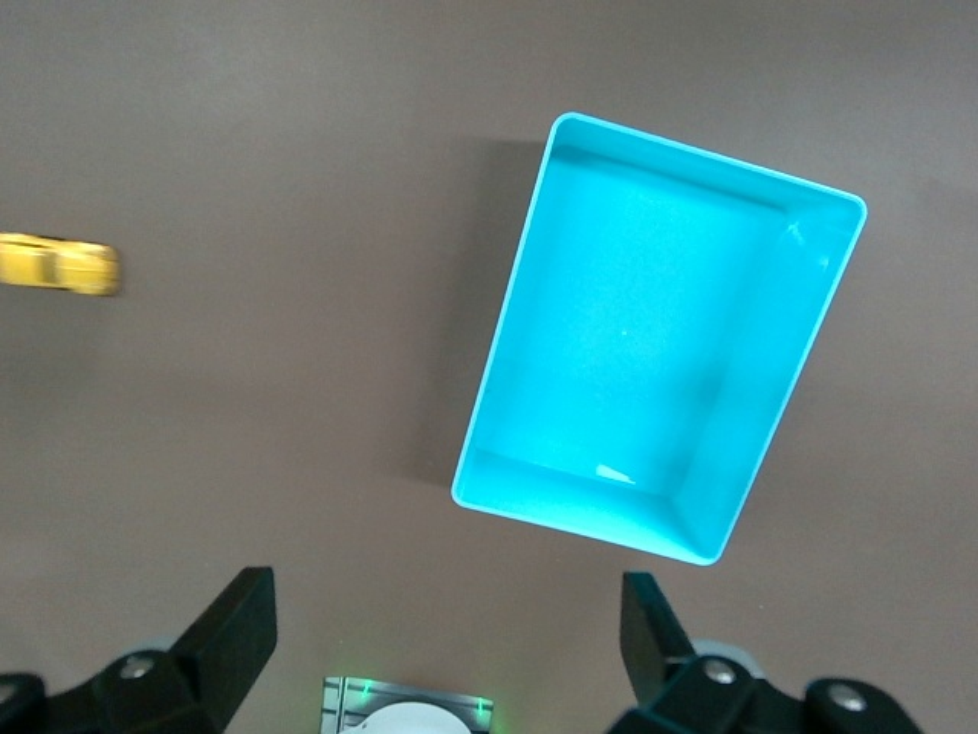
**Question:** Tell me which way, left or right, the TCP should go for the turquoise bin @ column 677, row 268.
**Answer:** right

**Question:** How far forward until the jaws are level with the turquoise bin (centimetres)? No need to be exact. Digits only.
**Answer:** 39

**Question:** How far do you have to raise or lower the gripper, in its own frame, to point straight at the turquoise bin (centimetres)? No need to be exact.
**Answer:** up 11

